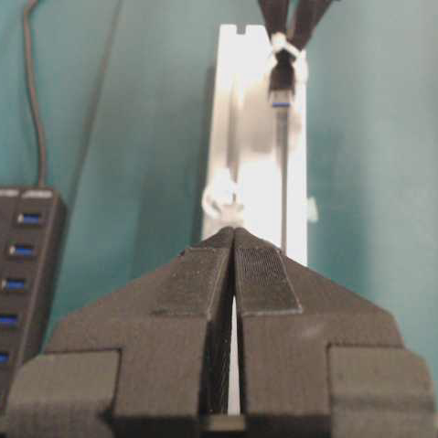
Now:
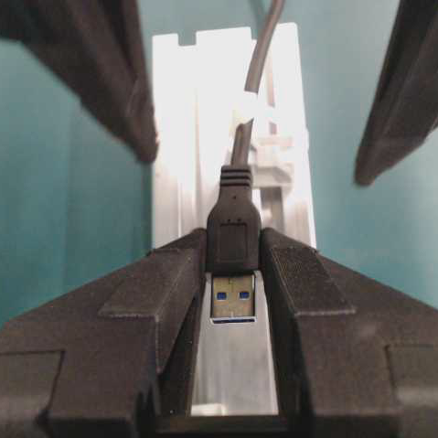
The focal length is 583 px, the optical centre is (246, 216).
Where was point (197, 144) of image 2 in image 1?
[240, 86]
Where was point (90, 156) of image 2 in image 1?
[172, 91]
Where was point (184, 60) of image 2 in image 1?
[237, 42]
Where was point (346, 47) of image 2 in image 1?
[332, 51]
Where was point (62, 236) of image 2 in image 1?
[151, 130]
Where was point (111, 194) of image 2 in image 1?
[183, 112]
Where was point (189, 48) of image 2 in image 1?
[240, 36]
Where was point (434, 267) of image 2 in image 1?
[373, 168]
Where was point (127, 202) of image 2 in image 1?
[192, 117]
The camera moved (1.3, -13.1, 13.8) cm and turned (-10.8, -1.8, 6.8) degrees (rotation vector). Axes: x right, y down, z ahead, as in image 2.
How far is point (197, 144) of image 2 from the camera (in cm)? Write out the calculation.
In image 1: (240, 86)
Lens distortion: small
With the camera's turn undone = (240, 86) rotated by (10.8, 1.8, -6.8) degrees = (235, -35)
Disparity in y = -35 - 144 = -179 px
Pixels from centre = -35 - 216 = -251 px
Depth = (focal length * move down - pixels from centre * move ahead) / disparity = (583 * (-13.1) - (-251) * 13.8) / (-179) = (-7637.3 - (-3463.8)) / (-179) = -4173.5 / (-179) = 23.3 cm
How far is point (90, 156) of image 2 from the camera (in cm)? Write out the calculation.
In image 1: (172, 91)
Lens distortion: small
With the camera's turn undone = (172, 91) rotated by (10.8, 1.8, -6.8) degrees = (165, -20)
Disparity in y = -20 - 156 = -176 px
Pixels from centre = -20 - 216 = -236 px
Depth = (focal length * move down - pixels from centre * move ahead) / disparity = (583 * (-13.1) - (-236) * 13.8) / (-176) = (-7637.3 - (-3256.8)) / (-176) = -4380.5 / (-176) = 24.9 cm
